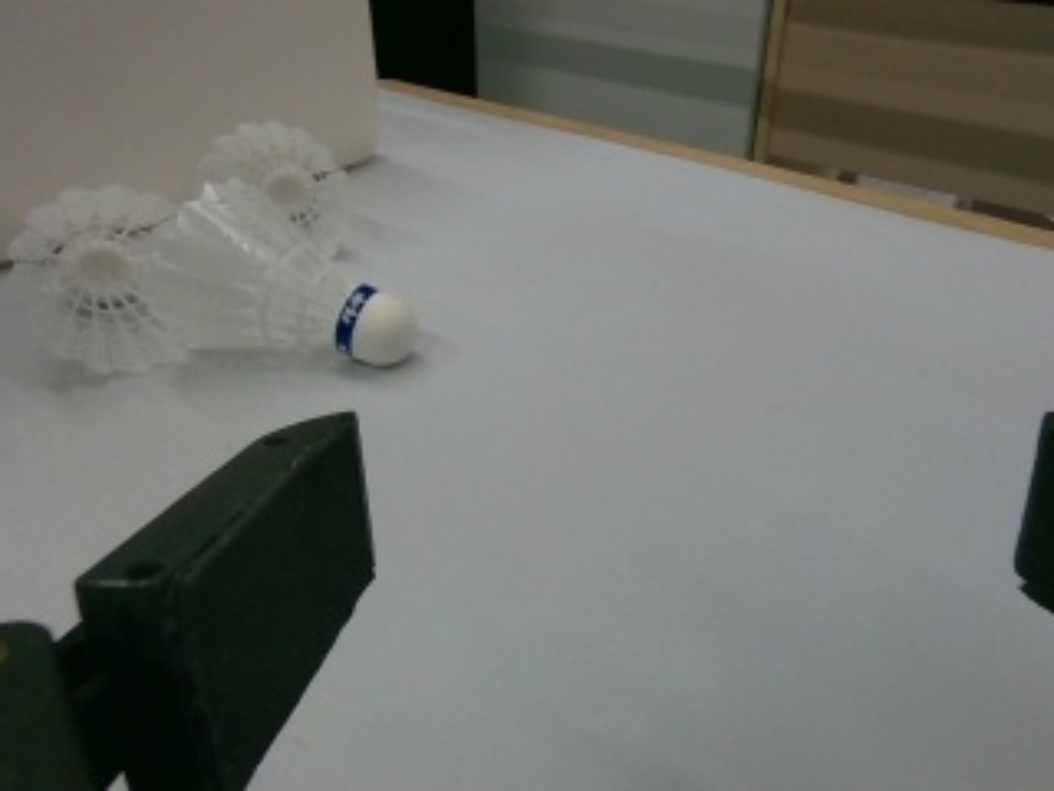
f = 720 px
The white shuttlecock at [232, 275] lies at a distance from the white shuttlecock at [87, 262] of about 0.04m.
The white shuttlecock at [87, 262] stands 0.05m high.
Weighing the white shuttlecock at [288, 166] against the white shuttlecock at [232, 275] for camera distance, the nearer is the white shuttlecock at [232, 275].
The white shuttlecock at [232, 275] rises 0.05m from the table.
